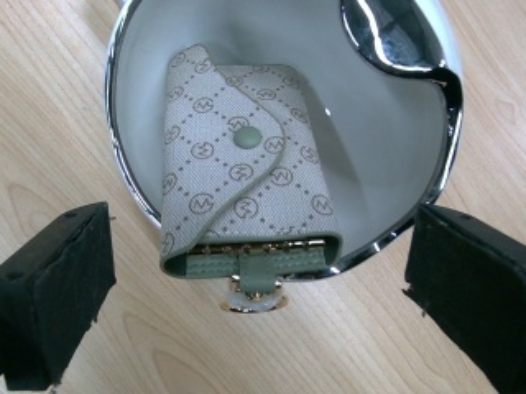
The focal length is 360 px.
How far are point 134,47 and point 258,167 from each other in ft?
0.224

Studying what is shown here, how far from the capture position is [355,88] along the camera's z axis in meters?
0.171

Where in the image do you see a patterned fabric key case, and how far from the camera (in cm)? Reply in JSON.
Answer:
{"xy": [242, 183], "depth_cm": 12.2}

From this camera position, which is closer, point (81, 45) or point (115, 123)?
point (115, 123)

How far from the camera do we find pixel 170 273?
123 millimetres

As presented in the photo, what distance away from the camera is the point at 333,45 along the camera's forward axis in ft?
0.555

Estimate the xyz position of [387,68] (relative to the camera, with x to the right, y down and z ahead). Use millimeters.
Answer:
(36, -38, 108)

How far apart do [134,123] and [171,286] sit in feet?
0.338

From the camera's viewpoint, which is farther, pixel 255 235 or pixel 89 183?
pixel 89 183

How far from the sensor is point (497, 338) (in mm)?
73

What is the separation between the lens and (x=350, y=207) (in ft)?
0.543

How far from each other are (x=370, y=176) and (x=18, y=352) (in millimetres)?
147

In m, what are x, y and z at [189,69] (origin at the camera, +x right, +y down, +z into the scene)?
(-0.033, -0.057, 0.158)

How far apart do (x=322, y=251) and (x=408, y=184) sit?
0.043 m

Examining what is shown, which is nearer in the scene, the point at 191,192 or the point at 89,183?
the point at 191,192

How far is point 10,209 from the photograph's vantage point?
184mm

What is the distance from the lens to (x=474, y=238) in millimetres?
79

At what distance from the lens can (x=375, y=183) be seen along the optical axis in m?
0.164
